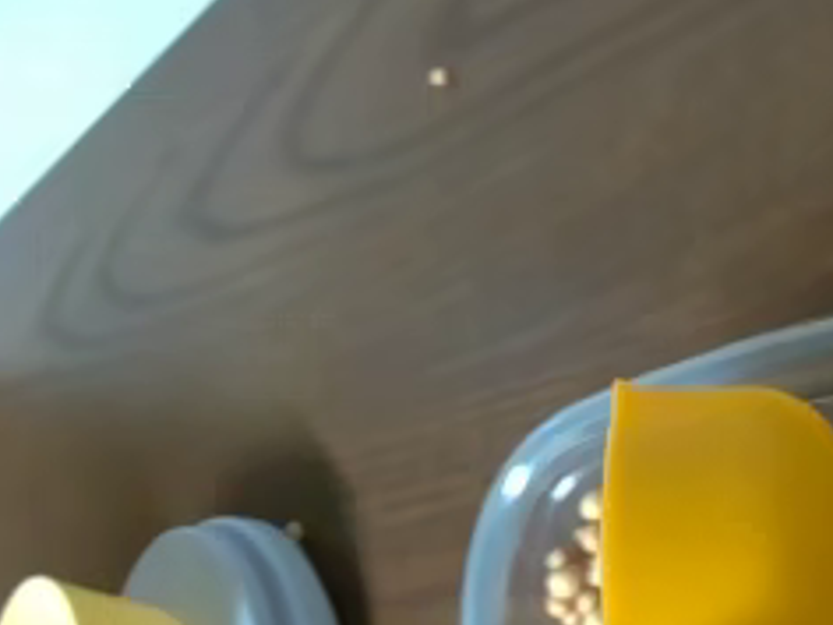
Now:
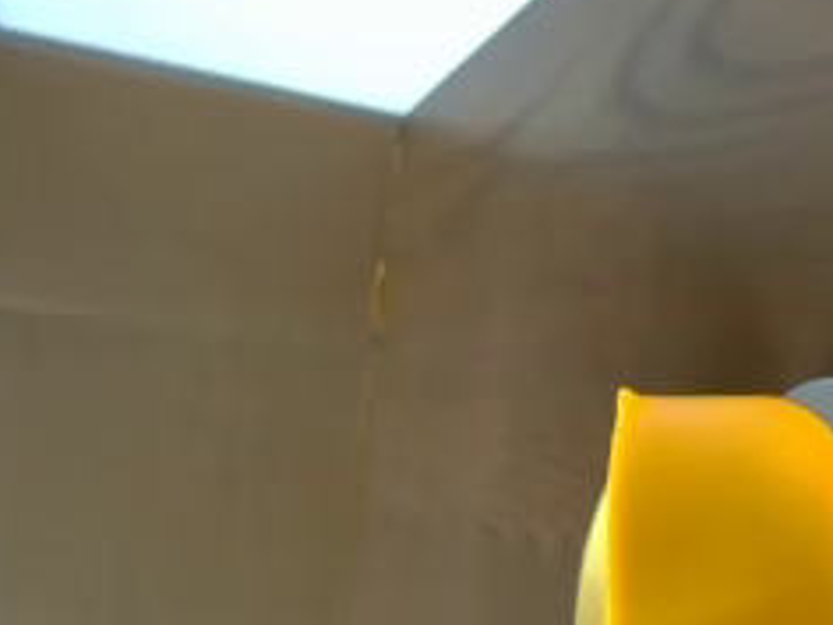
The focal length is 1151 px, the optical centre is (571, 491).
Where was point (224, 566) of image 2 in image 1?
out of view
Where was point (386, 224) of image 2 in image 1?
out of view
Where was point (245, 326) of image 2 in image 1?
out of view
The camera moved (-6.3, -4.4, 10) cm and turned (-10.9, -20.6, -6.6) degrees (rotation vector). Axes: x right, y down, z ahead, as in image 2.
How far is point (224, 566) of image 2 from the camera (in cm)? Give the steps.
Same point in image 1: out of view, so can't triangulate
Estimated depth ≈ 105.2 cm
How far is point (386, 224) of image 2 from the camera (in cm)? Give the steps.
Same point in image 1: out of view, so can't triangulate
Estimated depth ≈ 108.1 cm
